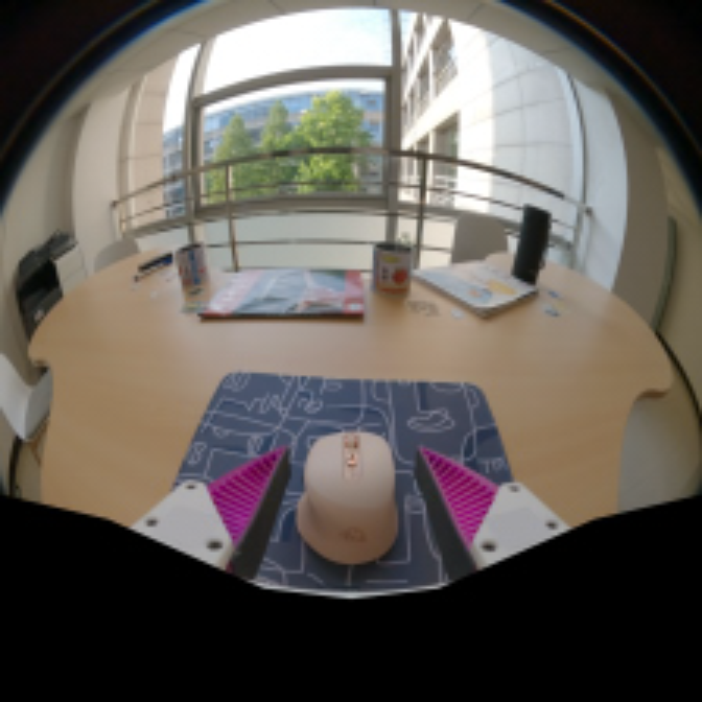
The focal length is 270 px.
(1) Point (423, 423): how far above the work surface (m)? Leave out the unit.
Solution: 0.000
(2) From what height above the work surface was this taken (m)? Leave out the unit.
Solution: 0.213
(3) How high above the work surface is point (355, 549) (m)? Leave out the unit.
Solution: 0.027
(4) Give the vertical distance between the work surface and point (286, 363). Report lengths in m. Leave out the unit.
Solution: 0.000
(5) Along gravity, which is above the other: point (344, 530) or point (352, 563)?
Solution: point (344, 530)
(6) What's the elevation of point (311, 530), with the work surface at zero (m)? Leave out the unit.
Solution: 0.024
